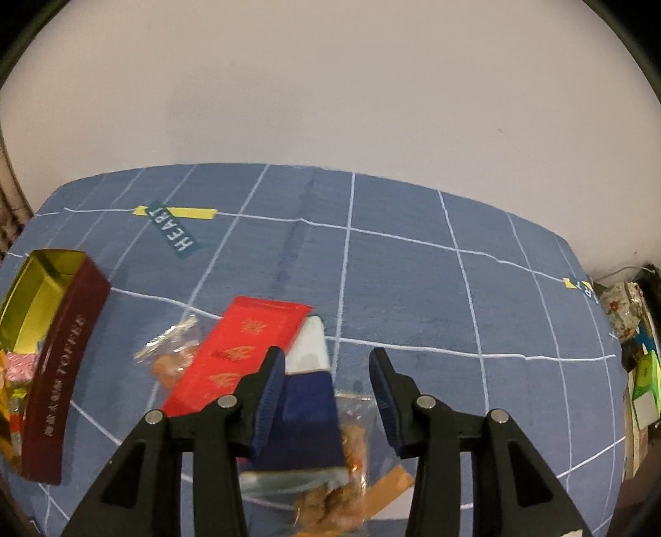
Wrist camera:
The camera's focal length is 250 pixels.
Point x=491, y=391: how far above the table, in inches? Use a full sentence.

Point x=491, y=391 is 0.0 in above the table.

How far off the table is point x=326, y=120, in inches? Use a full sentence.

Point x=326, y=120 is 2.9 in above the table.

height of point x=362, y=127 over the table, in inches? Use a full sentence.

Relative to the table, the height of point x=362, y=127 is 2.7 in.

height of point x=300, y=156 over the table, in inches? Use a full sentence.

Relative to the table, the height of point x=300, y=156 is 0.7 in.

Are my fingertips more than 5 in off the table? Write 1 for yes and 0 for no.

0.

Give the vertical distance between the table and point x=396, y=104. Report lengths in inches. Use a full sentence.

Relative to the table, the height of point x=396, y=104 is 4.4 in.

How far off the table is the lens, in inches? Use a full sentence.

The camera is 6.8 in above the table.

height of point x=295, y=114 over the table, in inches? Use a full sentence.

Point x=295, y=114 is 3.1 in above the table.

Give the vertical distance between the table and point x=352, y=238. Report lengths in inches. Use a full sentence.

Point x=352, y=238 is 0.0 in above the table.

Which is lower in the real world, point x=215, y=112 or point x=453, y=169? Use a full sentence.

Of point x=215, y=112 and point x=453, y=169, point x=453, y=169 is lower.

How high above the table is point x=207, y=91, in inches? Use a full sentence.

Relative to the table, the height of point x=207, y=91 is 4.8 in.

